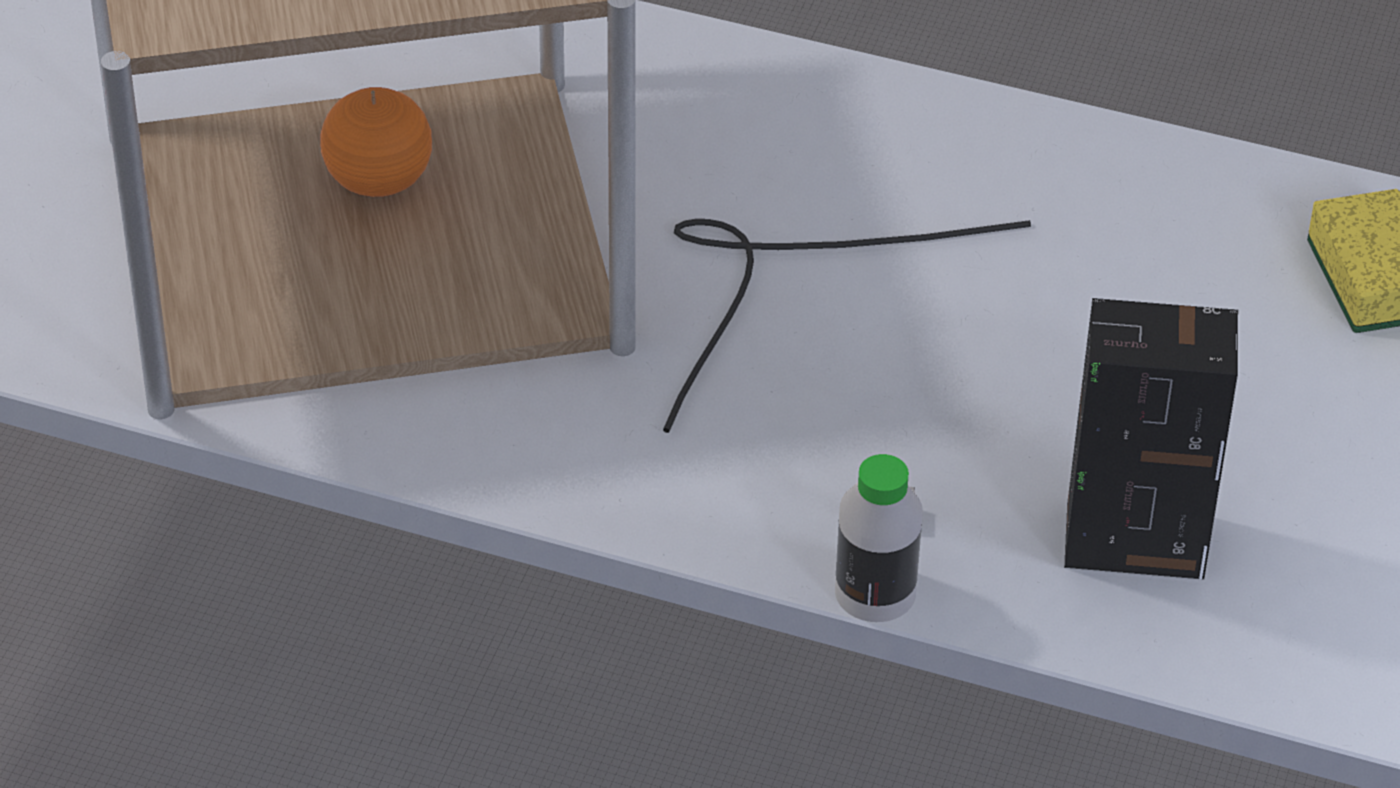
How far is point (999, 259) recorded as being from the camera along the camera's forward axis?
8.276 ft

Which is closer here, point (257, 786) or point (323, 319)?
point (323, 319)

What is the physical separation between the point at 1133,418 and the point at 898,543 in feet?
0.521

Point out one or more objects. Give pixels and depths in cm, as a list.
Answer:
- bottle (878, 542): 224.5 cm

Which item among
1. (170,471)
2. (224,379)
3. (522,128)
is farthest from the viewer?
(170,471)

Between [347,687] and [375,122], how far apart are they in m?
0.910

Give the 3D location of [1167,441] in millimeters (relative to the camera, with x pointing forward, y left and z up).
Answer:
(2240, -279, -28)

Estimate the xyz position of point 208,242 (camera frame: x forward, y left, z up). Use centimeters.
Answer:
(250.6, 32.8, 10.1)

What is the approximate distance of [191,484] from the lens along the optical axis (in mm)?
3450

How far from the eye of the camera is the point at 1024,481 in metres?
2.381

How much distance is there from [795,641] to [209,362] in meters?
1.014

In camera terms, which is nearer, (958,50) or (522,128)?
(522,128)

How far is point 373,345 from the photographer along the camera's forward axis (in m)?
2.441

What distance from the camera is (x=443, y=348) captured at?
244.0cm

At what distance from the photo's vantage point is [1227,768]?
10.608 ft

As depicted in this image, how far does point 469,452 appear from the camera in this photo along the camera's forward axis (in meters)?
2.393

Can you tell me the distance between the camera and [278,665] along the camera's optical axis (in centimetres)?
330.1

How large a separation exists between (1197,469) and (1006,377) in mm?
222
